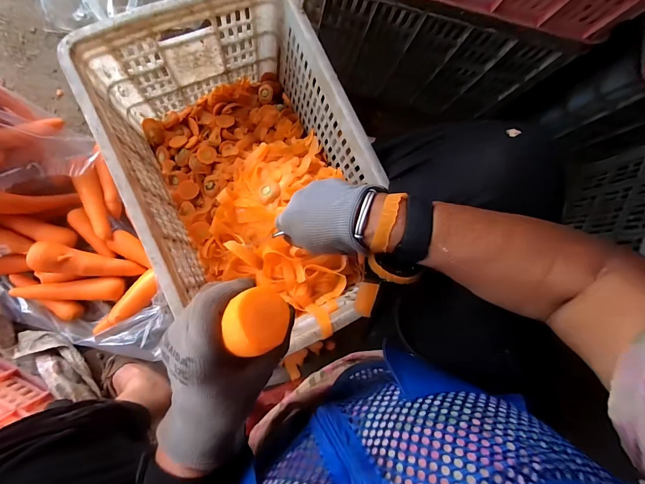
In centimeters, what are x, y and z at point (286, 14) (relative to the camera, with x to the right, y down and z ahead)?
(-6.0, -36.6, 49.2)

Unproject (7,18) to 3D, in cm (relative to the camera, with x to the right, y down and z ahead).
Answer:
(-67.8, -47.9, 63.1)

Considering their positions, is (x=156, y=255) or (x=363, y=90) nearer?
(x=156, y=255)

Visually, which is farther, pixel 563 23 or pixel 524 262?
pixel 563 23

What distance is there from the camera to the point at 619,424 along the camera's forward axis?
19.8 centimetres

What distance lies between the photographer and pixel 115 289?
2.005ft

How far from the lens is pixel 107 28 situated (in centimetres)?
41.3

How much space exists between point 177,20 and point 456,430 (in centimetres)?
60.1

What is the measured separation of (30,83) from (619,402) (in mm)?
1009

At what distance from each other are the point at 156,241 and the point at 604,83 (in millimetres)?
835

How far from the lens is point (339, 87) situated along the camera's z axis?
0.47m

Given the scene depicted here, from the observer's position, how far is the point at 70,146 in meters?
0.56

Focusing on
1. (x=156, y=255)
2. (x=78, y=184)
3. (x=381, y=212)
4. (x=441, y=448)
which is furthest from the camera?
(x=78, y=184)

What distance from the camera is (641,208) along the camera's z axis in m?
0.64

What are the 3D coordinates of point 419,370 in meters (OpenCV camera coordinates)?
(0.089, 0.118, 0.303)

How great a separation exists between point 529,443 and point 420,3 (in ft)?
1.88

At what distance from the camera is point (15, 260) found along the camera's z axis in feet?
1.91

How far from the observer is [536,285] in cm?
27.0

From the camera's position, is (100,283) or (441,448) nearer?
(441,448)

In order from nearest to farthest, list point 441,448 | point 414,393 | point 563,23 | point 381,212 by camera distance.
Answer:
point 441,448 → point 414,393 → point 381,212 → point 563,23

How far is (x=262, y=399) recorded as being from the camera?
1.576ft

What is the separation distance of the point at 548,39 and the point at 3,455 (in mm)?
876

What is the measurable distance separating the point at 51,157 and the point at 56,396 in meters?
0.44
